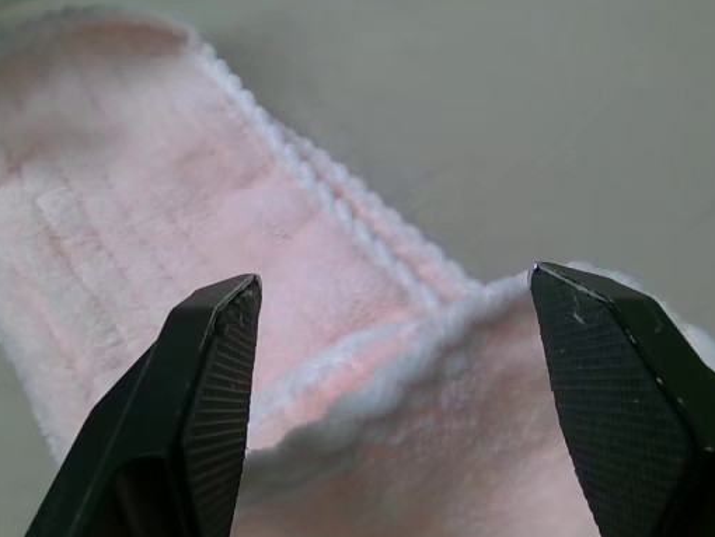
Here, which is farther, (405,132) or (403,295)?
(405,132)

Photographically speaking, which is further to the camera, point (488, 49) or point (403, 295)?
point (488, 49)

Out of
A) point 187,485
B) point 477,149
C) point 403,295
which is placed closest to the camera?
point 187,485

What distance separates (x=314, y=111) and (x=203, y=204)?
2.99 inches

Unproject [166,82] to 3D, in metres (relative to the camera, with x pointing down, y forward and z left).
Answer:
(-0.072, 0.211, 0.074)

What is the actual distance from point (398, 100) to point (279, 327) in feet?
0.429

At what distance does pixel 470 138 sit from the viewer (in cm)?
22.8

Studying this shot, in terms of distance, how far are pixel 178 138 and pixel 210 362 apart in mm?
152

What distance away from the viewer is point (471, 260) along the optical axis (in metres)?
0.189

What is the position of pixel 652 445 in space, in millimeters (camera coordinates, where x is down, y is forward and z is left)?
(21, 66, -34)

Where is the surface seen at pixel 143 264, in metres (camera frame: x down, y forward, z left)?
(-0.001, 0.172, 0.067)

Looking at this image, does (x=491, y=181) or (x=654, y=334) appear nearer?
(x=654, y=334)

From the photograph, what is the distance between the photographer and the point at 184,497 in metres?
0.062

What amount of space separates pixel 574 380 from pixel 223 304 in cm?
5.4

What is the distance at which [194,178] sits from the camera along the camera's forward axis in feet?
0.633

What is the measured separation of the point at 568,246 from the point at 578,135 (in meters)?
0.063

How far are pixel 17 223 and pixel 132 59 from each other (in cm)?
7.8

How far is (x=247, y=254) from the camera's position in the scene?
0.174 meters

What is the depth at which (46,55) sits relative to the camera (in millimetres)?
204

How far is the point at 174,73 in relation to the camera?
0.213m

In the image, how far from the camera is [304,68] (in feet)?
0.841

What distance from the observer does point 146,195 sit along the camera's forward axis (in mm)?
189

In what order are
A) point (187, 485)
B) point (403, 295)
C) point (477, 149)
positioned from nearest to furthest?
point (187, 485) → point (403, 295) → point (477, 149)
